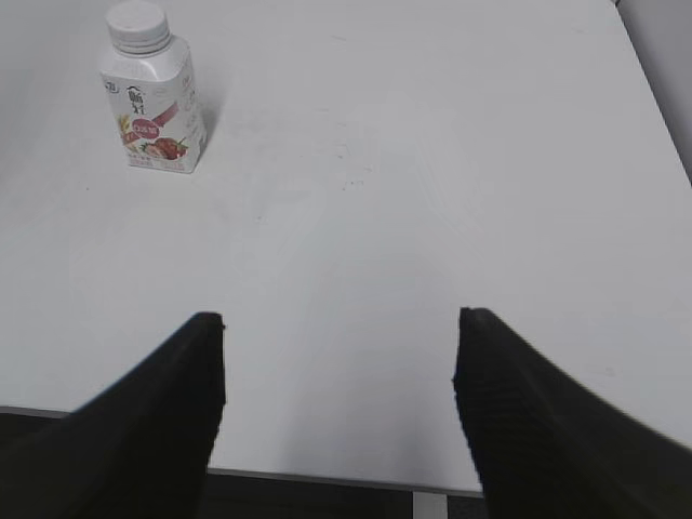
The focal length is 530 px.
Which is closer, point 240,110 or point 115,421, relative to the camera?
point 115,421

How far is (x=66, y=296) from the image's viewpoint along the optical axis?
0.384 m

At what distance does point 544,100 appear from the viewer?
550 millimetres

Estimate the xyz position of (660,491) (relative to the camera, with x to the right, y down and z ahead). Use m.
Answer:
(0.034, 0.028, 0.059)

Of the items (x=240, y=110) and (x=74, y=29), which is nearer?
(x=240, y=110)

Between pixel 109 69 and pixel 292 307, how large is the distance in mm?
211

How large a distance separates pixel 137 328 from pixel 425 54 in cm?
40.8

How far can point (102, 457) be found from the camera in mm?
67

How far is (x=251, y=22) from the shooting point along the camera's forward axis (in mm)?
594

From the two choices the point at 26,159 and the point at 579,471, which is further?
the point at 26,159

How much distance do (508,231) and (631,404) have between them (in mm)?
156

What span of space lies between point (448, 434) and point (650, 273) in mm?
222

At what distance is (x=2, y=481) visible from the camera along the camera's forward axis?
61 millimetres

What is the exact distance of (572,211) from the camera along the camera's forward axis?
464mm

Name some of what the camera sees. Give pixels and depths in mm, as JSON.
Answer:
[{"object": "cap", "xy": [136, 24], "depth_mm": 359}, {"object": "yili changqing bottle", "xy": [155, 103], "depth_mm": 389}]

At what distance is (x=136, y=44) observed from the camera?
1.187 feet

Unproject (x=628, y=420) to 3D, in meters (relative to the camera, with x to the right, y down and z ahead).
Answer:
(0.041, 0.026, 0.078)

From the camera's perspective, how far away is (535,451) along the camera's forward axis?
0.081 m
